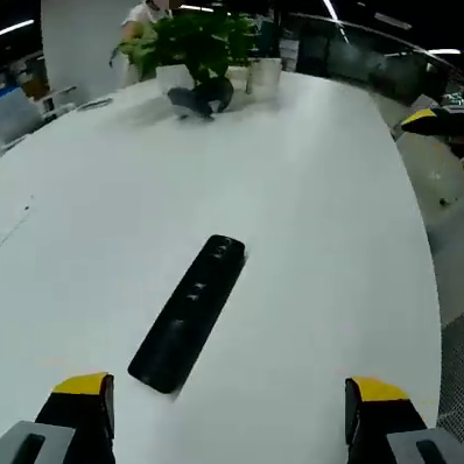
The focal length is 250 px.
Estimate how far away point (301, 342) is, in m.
0.194
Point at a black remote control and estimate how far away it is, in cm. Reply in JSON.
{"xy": [167, 354], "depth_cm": 17.0}
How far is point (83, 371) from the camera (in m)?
0.167
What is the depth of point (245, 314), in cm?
21.0
